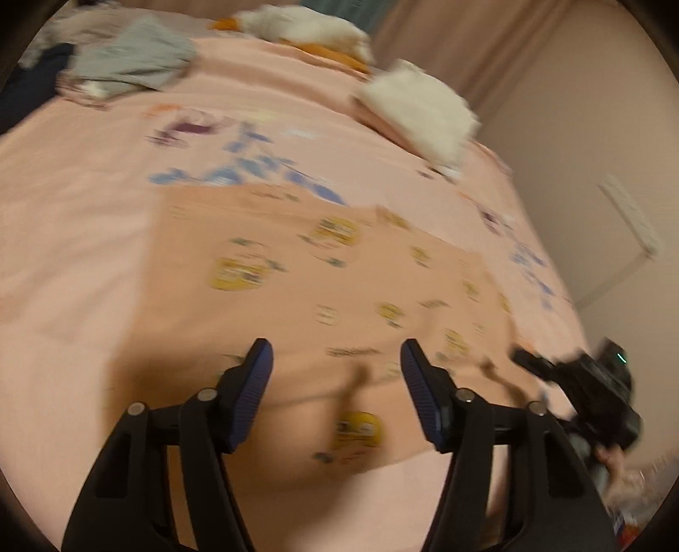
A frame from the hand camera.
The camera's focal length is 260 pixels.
<question>Is it the case that point 257,434 is closer to the camera than point 380,160? True or false?</question>
<answer>true</answer>
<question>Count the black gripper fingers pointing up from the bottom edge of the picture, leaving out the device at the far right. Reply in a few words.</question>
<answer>Two fingers</answer>
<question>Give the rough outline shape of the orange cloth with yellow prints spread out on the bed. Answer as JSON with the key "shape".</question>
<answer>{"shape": "roughly rectangular"}</answer>
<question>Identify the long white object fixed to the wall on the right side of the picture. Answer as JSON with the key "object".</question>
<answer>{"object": "power strip or outlet panel"}</answer>
